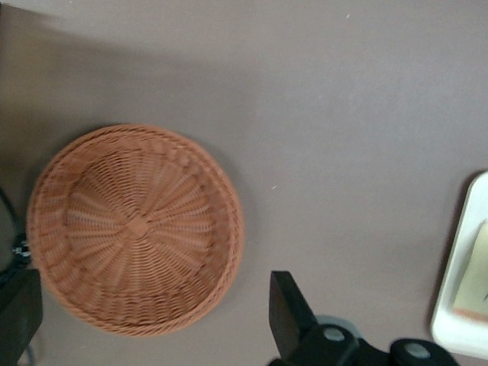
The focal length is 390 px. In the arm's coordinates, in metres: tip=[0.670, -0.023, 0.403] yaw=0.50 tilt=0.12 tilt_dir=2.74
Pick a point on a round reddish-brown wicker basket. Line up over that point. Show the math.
Round reddish-brown wicker basket: at (135, 227)
Spot straight below the gripper: (197, 170)
Offset right in the image ≈ -0.093 m
Offset up in the image ≈ -0.087 m
Image right, in the arm's axes = (cos(yaw), sin(yaw)) = (cos(0.50), sin(0.50)) = (0.878, 0.479)
Image up, in the arm's axes = (-sin(yaw), cos(yaw)) = (-0.479, 0.878)
Move = offset right * image right + offset up * image up = -0.093 * (0.878, 0.479) + (-0.087) * (-0.479, 0.878) = (-0.040, -0.121) m
Target = tip + move = (0.670, -0.023) + (-0.040, -0.121) = (0.630, -0.144) m
Length of the move = sqrt((-0.040)^2 + (-0.121)^2) = 0.127 m
Lined up already (within 0.02 m)? 0.127 >= 0.02, so no
